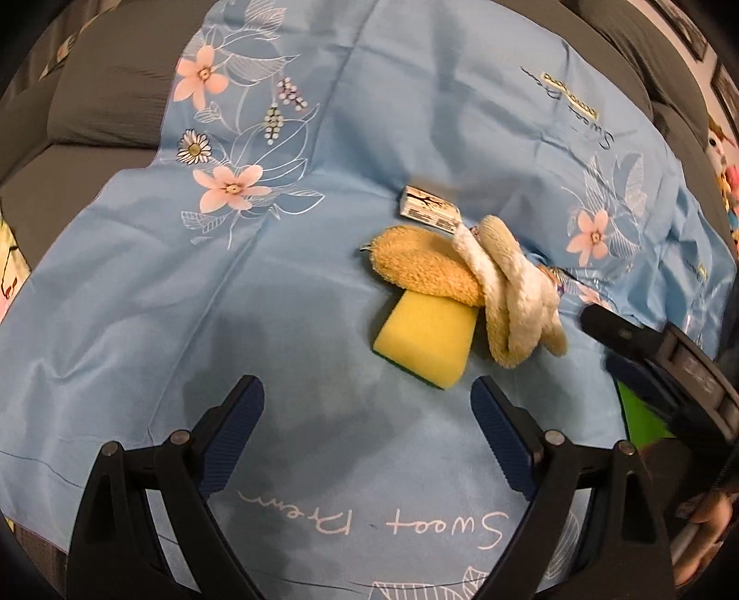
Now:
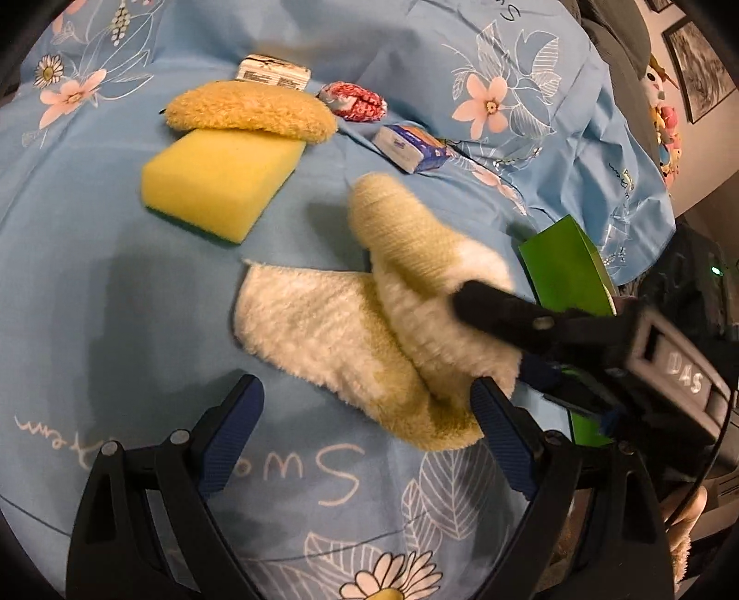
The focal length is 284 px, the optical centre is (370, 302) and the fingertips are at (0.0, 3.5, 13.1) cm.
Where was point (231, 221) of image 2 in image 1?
[445, 377]
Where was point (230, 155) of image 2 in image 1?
[442, 324]
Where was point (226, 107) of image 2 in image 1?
[435, 282]
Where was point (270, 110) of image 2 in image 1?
[466, 289]
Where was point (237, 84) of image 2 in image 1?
[425, 242]
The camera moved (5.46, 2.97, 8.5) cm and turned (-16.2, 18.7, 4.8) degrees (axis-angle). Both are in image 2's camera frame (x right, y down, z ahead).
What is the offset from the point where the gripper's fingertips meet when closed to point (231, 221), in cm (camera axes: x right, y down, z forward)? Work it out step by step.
Same point in image 1: (445, 377)
Lens distortion: too large to triangulate
Estimated depth ≈ 11.2 cm
Right of the camera ≈ -6.2 cm
Down from the camera ≈ -3.6 cm
From the fingertips = (right, down, depth) - fingertips = (-6.2, -3.6, 11.2) - (0.0, 3.5, 13.1) = (-6.2, -7.1, -1.9) cm
Would the fingertips close on that exact spot? no
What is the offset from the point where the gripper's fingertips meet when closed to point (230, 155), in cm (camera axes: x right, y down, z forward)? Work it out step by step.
Same point in image 1: (442, 324)
Lens distortion: too large to triangulate
Estimated depth ≈ 11.6 cm
Right of the camera ≈ -7.0 cm
Down from the camera ≈ -7.4 cm
From the fingertips = (right, down, depth) - fingertips = (-7.0, -7.4, 11.6) - (0.0, 3.5, 13.1) = (-7.0, -10.9, -1.5) cm
Would the fingertips close on that exact spot? no
